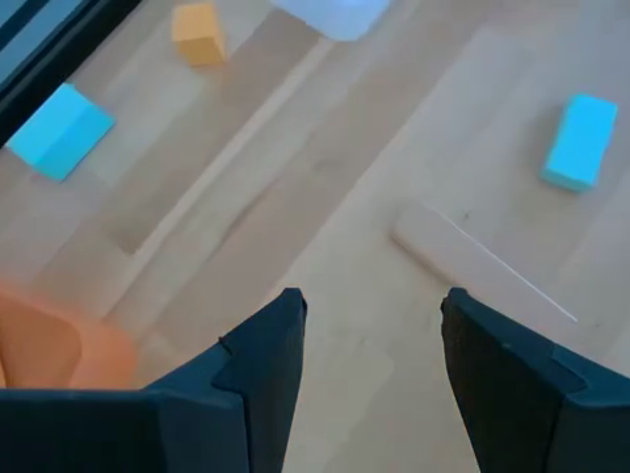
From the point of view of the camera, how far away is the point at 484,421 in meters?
0.079

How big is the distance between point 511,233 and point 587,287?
57 mm

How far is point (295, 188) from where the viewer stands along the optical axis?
30.1 centimetres

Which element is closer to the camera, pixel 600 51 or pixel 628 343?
pixel 628 343

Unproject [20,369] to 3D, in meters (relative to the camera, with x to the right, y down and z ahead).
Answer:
(-0.197, 0.089, 0.288)

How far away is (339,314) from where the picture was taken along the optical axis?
10.82 inches

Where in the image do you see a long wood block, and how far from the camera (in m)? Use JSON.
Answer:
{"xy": [483, 268], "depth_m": 0.269}

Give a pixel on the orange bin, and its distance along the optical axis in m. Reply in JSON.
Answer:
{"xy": [25, 327], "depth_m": 0.296}

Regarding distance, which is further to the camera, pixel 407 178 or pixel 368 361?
pixel 407 178

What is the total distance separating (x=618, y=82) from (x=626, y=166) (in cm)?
6.4

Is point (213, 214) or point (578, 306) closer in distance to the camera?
point (578, 306)

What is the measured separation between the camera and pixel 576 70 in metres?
0.298

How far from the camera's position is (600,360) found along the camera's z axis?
24.9cm

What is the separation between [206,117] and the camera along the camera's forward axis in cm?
32.3

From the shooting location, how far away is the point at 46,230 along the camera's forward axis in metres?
0.314

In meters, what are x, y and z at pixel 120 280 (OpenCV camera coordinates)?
(-0.135, 0.030, 0.298)

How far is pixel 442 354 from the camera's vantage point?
0.261m

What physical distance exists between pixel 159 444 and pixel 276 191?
0.266 meters

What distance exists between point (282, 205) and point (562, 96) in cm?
21.3

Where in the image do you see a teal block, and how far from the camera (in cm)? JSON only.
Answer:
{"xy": [580, 139], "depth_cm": 26.8}
